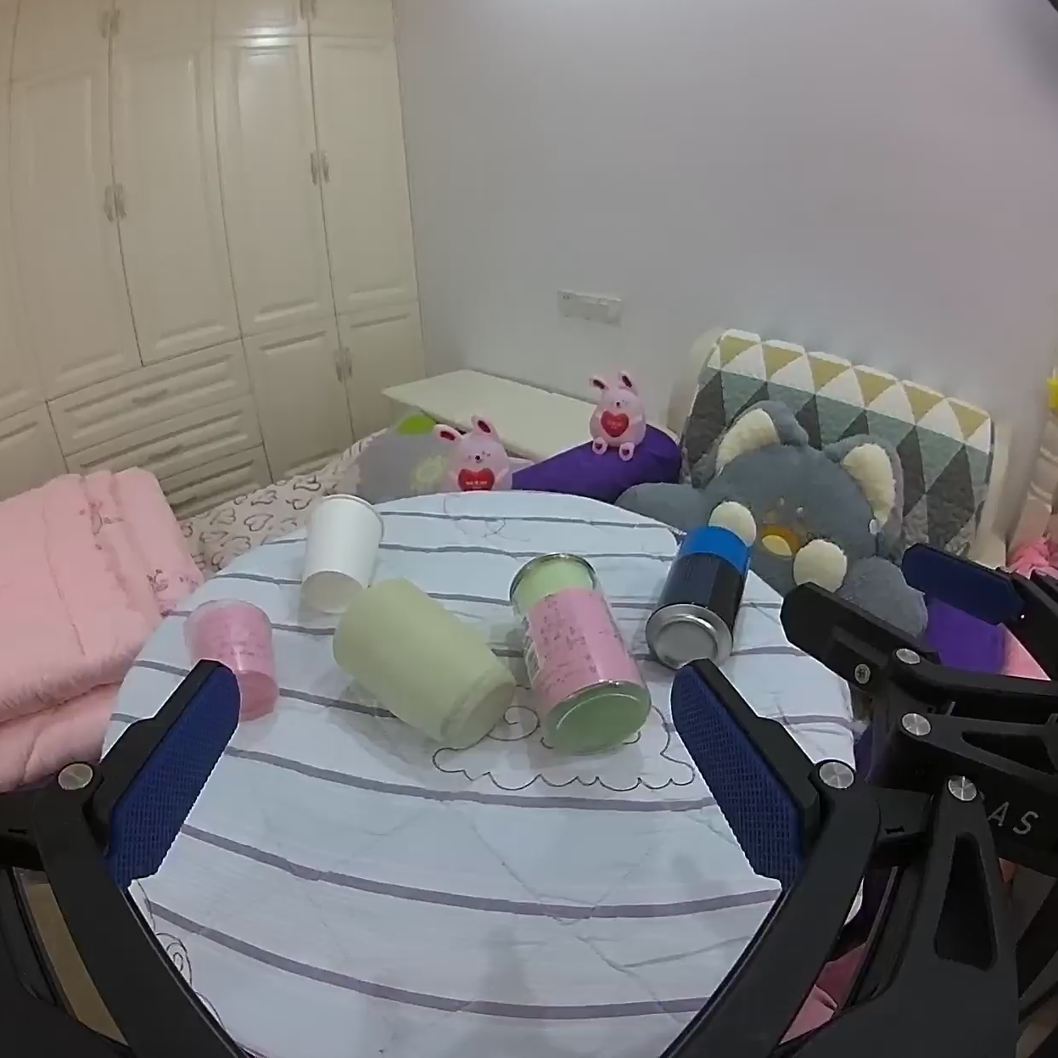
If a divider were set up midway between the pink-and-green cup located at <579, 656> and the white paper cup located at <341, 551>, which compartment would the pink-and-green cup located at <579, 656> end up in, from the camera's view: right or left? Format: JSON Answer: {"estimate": "right"}
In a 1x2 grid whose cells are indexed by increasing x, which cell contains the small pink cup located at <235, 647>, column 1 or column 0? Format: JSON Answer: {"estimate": "column 0"}
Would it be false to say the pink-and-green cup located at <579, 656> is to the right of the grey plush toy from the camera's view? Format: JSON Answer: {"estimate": "yes"}
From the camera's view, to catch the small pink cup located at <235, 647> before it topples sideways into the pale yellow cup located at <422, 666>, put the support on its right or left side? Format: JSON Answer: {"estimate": "right"}
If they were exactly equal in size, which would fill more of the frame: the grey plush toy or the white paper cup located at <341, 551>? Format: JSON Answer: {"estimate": "the white paper cup"}
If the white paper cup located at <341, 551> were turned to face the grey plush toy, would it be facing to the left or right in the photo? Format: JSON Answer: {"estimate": "right"}
